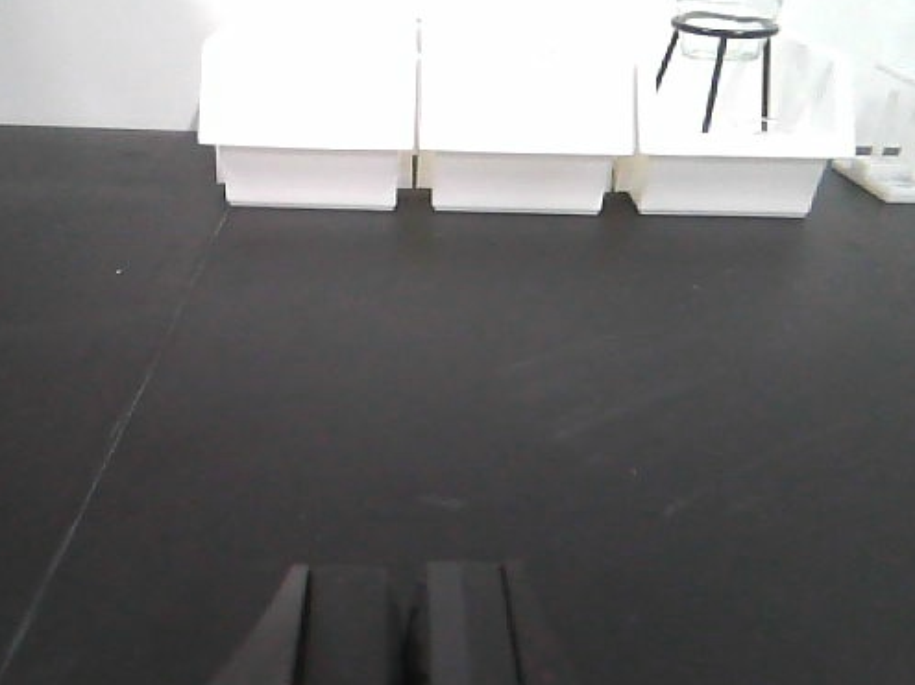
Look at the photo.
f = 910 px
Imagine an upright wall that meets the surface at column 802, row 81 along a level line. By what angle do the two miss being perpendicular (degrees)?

84

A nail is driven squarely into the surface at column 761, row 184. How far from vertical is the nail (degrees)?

79

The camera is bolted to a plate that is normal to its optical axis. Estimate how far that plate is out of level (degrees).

63

